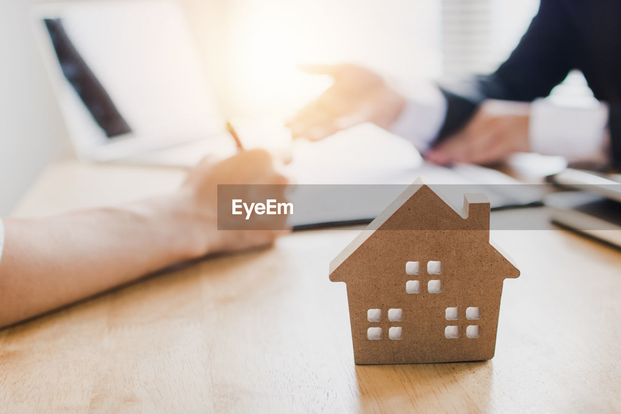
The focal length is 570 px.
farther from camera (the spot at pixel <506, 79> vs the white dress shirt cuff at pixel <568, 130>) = spot at pixel <506, 79>
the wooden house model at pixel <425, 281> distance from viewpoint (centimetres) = 32
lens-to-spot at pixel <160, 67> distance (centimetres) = 90
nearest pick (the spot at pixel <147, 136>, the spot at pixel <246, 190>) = spot at pixel <246, 190>
